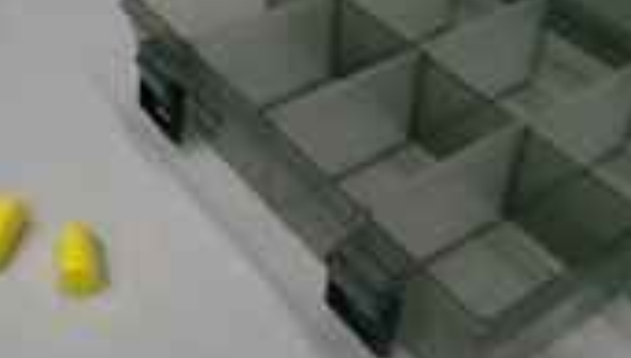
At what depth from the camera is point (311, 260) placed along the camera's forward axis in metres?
0.262

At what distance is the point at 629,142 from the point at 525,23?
58mm

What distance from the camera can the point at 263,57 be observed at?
0.987 feet

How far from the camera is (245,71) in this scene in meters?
0.299

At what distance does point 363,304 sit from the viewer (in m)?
0.221

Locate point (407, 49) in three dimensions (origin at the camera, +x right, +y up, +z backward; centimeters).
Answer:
(3.2, 4.4, -28.1)

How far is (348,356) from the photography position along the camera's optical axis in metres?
0.234

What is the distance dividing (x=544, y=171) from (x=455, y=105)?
0.132 feet

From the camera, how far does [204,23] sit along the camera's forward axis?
335mm

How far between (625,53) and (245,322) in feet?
0.537

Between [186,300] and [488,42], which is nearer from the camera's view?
[186,300]

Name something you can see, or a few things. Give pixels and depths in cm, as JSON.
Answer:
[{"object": "earplugs", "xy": [83, 260], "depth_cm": 24.9}]

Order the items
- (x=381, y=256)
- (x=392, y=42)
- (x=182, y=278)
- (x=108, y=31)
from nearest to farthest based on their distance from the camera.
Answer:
(x=381, y=256) < (x=182, y=278) < (x=392, y=42) < (x=108, y=31)

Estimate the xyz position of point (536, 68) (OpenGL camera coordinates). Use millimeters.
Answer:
(88, 43, -325)

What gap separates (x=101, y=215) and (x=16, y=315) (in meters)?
0.047

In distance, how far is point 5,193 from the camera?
0.937 ft

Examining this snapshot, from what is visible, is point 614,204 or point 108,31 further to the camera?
point 108,31

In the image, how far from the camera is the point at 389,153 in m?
0.297
